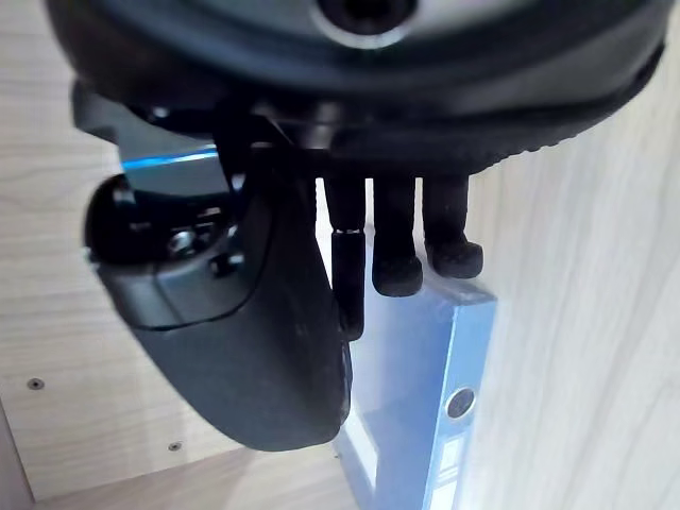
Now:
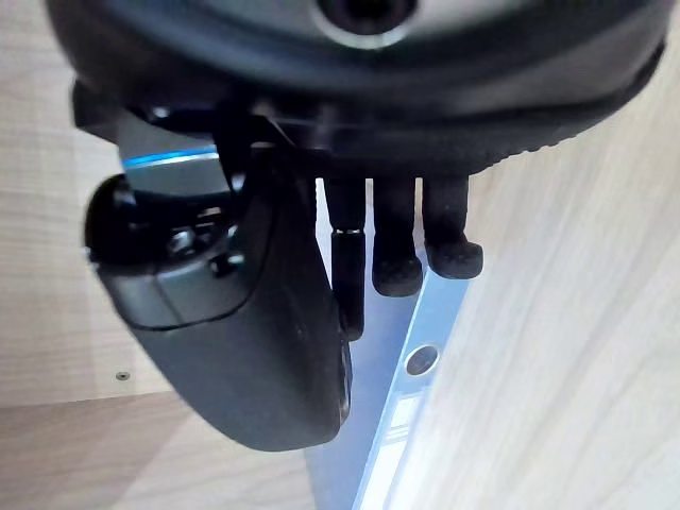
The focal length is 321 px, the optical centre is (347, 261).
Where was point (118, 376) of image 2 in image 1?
[170, 447]
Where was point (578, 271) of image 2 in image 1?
[588, 314]
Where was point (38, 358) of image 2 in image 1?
[95, 441]
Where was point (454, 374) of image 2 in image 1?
[492, 412]
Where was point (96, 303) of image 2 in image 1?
[144, 381]
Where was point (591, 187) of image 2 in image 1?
[584, 241]
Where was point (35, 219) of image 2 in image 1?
[87, 314]
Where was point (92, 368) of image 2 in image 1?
[145, 443]
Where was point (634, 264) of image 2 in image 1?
[635, 306]
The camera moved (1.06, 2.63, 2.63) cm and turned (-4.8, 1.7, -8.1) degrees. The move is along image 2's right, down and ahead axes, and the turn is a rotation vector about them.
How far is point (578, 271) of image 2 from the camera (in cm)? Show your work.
In image 1: (588, 314)
Lens distortion: small
Without the rotation = (588, 314) rotated by (4.8, -1.7, 8.1) degrees = (563, 317)
Disparity in y = 317 - 271 = 46 px
Pixels from centre = 317 - 261 = 56 px
Depth = (focal length * move down - pixels from centre * move ahead) / disparity = (321 * 2.63 - 56 * 2.63) / 46 = (844.23 - 147.28) / 46 = 696.95 / 46 = 15.2 cm
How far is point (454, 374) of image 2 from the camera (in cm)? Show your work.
In image 1: (492, 412)
Lens distortion: small
Without the rotation = (492, 412) rotated by (4.8, -1.7, 8.1) degrees = (456, 396)
Disparity in y = 396 - 374 = 22 px
Pixels from centre = 396 - 261 = 135 px
Depth = (focal length * move down - pixels from centre * move ahead) / disparity = (321 * 2.63 - 135 * 2.63) / 22 = (844.23 - 355.05) / 22 = 489.18 / 22 = 22.2 cm
